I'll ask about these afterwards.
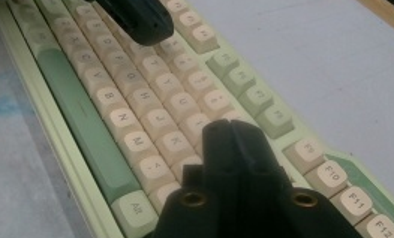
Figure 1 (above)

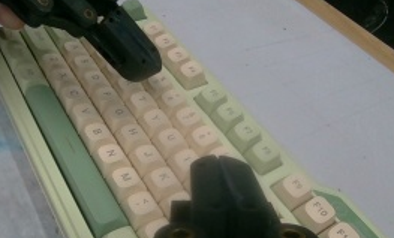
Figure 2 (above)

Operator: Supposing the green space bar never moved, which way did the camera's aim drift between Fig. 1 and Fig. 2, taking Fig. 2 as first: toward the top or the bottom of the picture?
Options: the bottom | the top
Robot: the bottom
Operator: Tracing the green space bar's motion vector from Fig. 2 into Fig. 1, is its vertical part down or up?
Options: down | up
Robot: up
